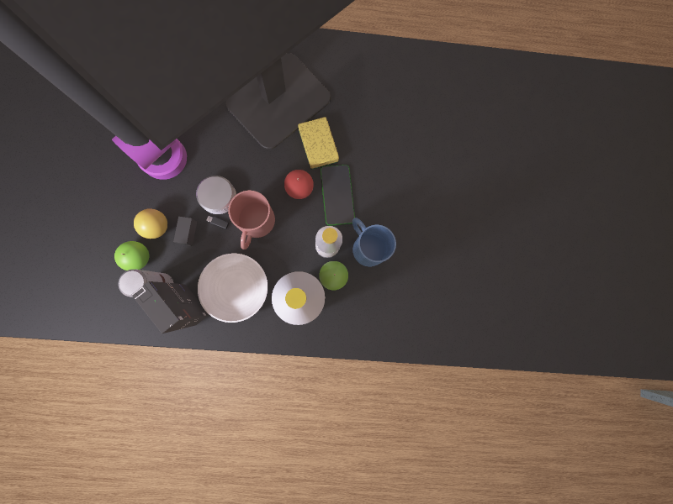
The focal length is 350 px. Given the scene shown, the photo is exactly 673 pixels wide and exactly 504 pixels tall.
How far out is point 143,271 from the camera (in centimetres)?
67.1

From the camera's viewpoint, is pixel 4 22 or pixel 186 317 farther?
pixel 186 317

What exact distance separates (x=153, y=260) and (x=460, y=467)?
55.02 inches

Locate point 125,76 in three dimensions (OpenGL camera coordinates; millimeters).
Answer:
(-301, 251, -494)

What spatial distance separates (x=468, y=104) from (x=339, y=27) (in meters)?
1.04

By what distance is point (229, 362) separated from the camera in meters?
1.40

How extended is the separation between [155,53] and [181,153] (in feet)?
1.04

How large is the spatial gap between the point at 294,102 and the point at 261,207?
275mm

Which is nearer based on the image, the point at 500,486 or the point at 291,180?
the point at 291,180

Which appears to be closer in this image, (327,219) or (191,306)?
(191,306)

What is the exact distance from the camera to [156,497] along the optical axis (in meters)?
1.32

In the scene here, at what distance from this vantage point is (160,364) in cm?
138.4

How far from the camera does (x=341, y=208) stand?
82.7 cm

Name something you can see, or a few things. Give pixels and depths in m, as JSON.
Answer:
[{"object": "bowl", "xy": [232, 287], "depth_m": 0.793}, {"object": "ball", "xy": [151, 223], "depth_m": 0.742}, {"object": "bottle", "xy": [328, 241], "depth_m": 0.671}, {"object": "mug", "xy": [373, 244], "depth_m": 0.825}]

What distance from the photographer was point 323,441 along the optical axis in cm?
138.4

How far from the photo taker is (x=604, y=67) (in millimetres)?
926

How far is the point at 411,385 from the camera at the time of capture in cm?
143.1

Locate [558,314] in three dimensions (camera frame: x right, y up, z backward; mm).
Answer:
(535, -151, -834)
